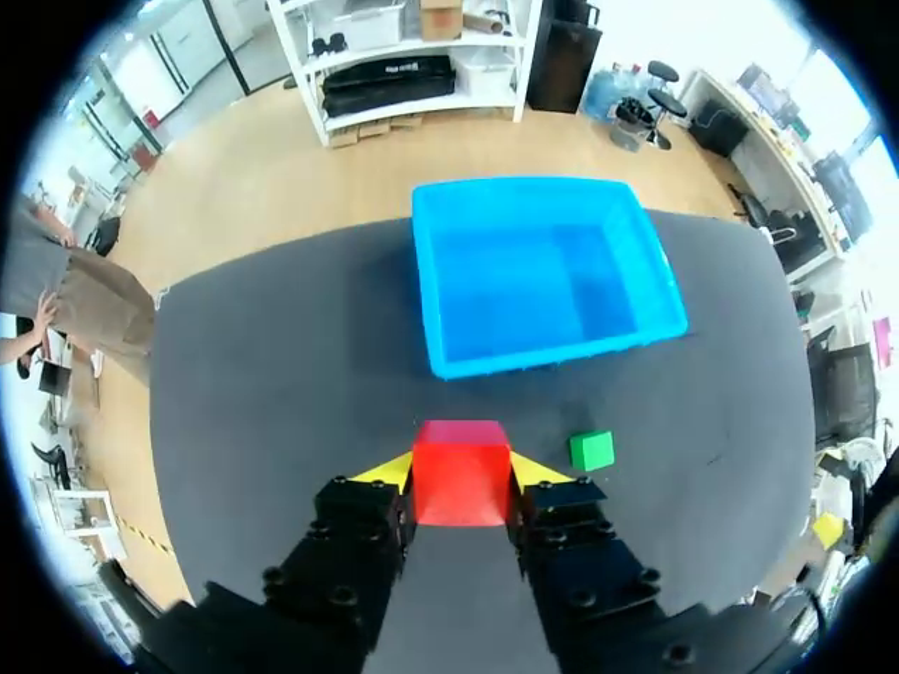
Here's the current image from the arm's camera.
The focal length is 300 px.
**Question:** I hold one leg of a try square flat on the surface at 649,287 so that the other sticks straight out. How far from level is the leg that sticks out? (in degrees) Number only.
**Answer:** 1

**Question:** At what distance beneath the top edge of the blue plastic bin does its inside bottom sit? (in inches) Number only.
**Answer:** 3

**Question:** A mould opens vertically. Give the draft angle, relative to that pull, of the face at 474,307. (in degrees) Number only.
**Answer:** 87

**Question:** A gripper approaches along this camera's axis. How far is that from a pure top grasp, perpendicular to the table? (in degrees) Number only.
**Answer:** 17

